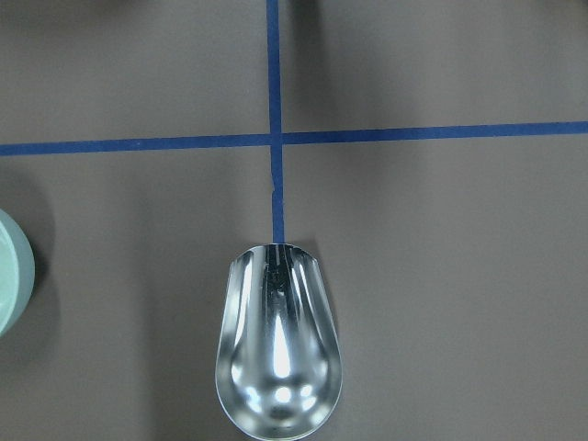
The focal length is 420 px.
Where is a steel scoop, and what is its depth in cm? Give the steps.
Position in the image: (277, 350)
Endpoints: (219, 342), (337, 342)
Apparent span = 337 - 219 = 118 px
True span ≈ 9.5 cm
Depth = focal length * true span / apparent span = 420 * 9.5 / 118 = 33.8 cm
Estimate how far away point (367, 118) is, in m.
0.362
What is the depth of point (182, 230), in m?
0.367
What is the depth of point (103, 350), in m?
0.370
